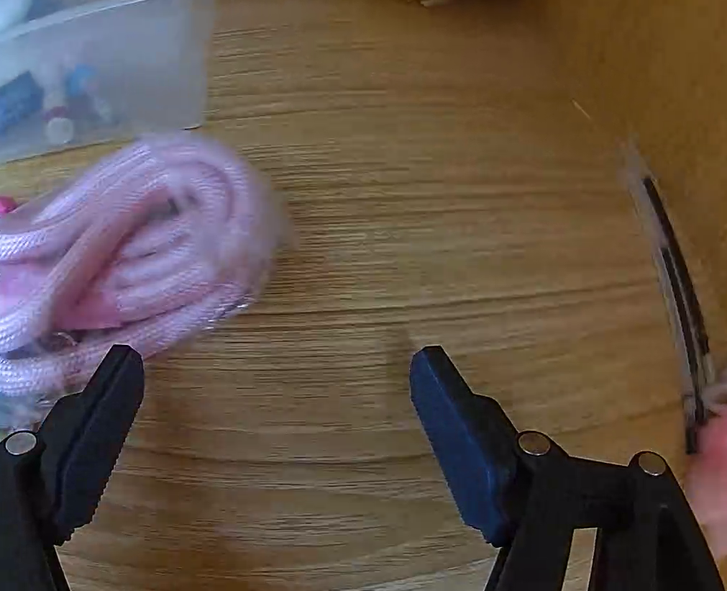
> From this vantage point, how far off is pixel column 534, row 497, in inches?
That's 3 inches.
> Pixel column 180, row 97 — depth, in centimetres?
I'd say 17 centimetres.
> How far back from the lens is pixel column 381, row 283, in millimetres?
It's 160 millimetres away.
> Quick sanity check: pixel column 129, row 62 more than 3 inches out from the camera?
Yes
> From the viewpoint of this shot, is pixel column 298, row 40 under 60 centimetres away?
Yes
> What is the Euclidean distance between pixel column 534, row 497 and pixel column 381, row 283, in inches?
Around 4 inches, point to point.
